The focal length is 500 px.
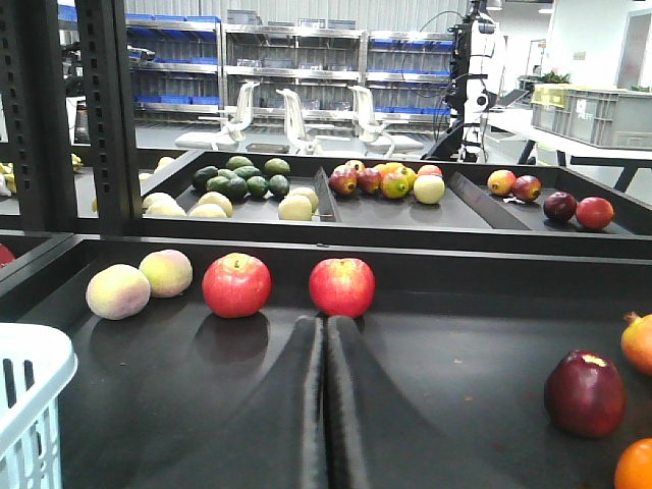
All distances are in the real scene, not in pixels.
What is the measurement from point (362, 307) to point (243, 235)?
0.31 m

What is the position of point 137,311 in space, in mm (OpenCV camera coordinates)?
(-262, 117, 722)

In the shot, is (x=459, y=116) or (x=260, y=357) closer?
(x=260, y=357)

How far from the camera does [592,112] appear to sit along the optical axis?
210.7 cm

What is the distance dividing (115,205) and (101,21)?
285 millimetres

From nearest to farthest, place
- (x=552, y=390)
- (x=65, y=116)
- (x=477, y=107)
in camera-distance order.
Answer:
(x=552, y=390) < (x=65, y=116) < (x=477, y=107)

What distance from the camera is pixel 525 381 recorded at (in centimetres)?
62.0

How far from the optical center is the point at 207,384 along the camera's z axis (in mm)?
591

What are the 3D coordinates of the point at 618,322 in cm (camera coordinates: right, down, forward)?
(45.7, 14.4, 78.0)

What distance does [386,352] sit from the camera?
67.0cm

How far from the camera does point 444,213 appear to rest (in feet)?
4.29

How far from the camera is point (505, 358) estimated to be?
66.9 cm

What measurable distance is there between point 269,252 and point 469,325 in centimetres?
33.2

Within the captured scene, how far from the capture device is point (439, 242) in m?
0.94

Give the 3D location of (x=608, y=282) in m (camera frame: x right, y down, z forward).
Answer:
(0.475, 0.089, 0.839)

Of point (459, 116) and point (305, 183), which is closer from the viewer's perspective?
point (305, 183)

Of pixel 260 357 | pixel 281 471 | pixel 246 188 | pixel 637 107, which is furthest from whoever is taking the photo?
pixel 637 107

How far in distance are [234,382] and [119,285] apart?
0.22 m

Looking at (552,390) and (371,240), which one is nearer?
(552,390)

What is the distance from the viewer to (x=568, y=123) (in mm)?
2287

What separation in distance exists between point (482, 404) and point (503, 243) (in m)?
0.43

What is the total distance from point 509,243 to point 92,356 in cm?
71.4

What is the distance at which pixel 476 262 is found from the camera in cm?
83.5
